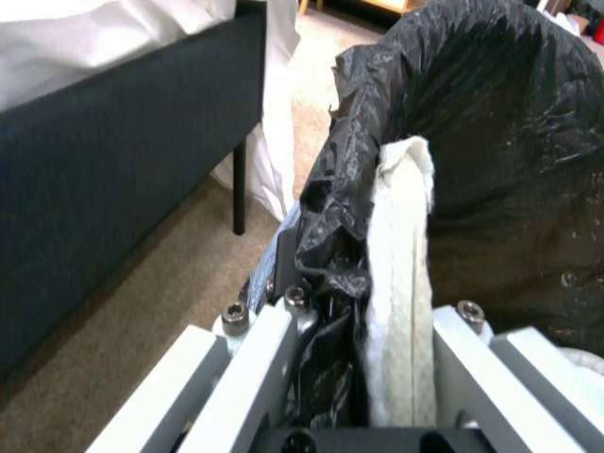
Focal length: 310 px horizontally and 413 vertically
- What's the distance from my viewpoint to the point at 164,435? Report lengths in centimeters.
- 6.5 centimeters.
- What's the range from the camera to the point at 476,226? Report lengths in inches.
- 7.7 inches.
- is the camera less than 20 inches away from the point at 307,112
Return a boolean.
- False
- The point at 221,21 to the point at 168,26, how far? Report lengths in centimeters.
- 9.7 centimeters.
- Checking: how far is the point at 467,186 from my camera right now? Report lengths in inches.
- 7.2 inches.
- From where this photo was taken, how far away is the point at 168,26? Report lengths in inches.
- 12.2 inches.
